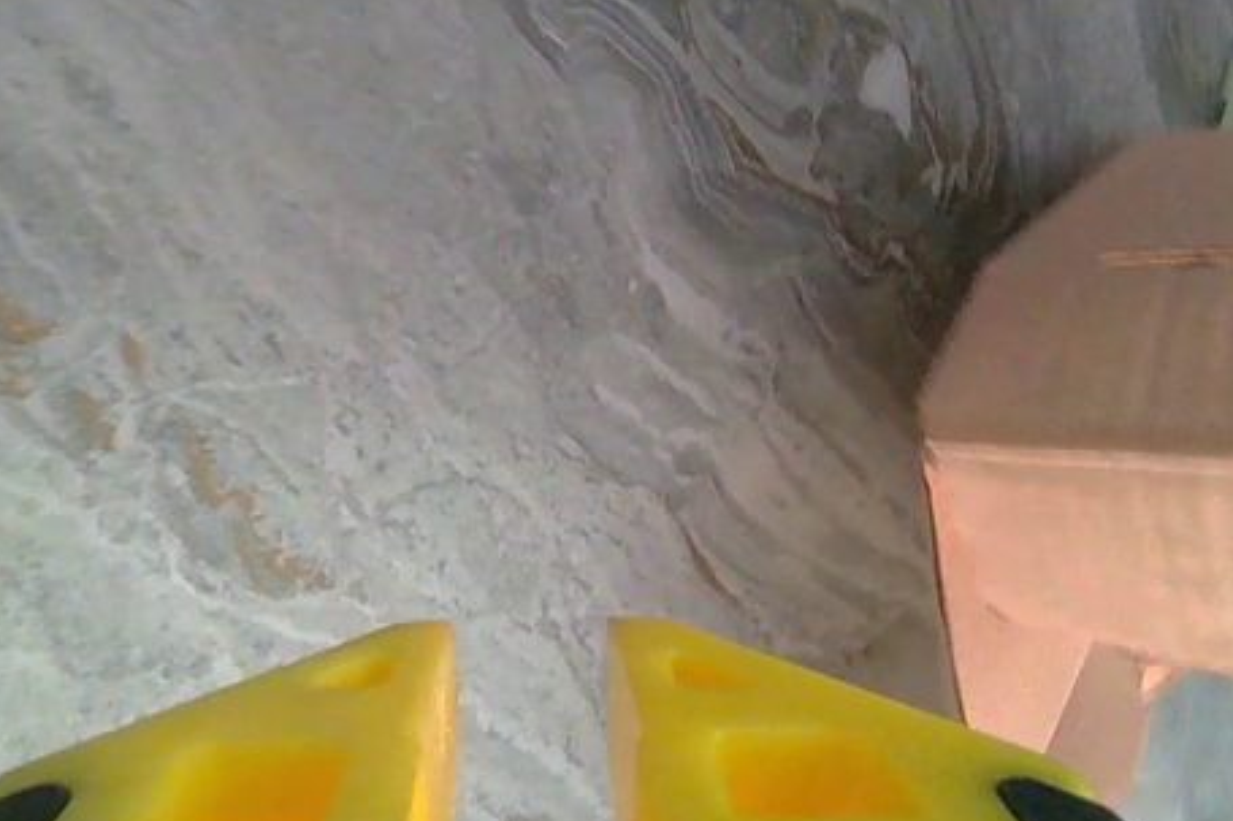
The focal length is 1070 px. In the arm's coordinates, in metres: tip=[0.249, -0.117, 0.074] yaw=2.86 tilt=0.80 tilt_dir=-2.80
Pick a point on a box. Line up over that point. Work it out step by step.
Box: pixel (1144, 399)
Going straight down, the gripper lands at: (221, 532)
Error right in the picture ≈ 0.141 m
Error up in the picture ≈ 0.012 m
Picture right, in the arm's axes = (cos(yaw), sin(yaw)) = (cos(2.86), sin(2.86)) = (-0.961, 0.278)
Picture up, in the arm's axes = (-sin(yaw), cos(yaw)) = (-0.278, -0.961)
Move = error right × picture right + error up × picture up = 0.141 × (-0.961, 0.278) + 0.012 × (-0.278, -0.961) = (-0.139, 0.028) m
Target = tip + move = (0.249, -0.117) + (-0.139, 0.028) = (0.110, -0.089) m
Distance to move = √((-0.139)² + 0.028²) = 0.142 m
Lined up before the move (within 0.02 m)? 0.142 ≥ 0.02, so no
